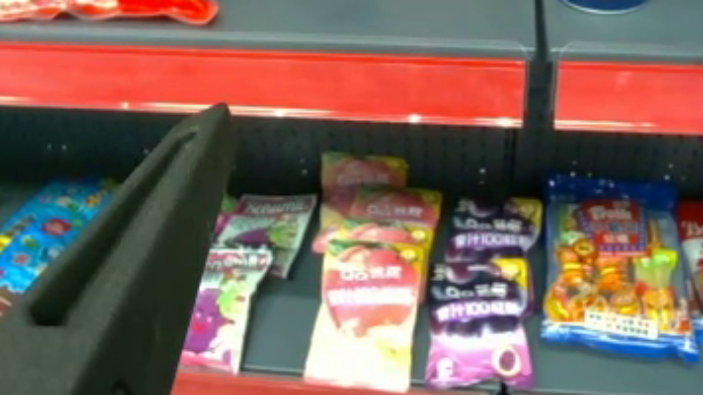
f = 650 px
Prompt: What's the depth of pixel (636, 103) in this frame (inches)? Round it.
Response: Estimated at 14 in.

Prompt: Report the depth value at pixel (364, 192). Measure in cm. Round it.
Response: It's roughly 83 cm from the lens.

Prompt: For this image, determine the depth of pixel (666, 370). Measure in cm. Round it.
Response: Estimated at 65 cm.

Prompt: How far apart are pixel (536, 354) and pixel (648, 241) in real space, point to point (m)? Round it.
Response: Best guess: 0.19 m.

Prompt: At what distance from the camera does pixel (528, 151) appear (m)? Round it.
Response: I'd estimate 0.80 m.

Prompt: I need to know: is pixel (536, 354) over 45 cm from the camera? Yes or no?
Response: yes

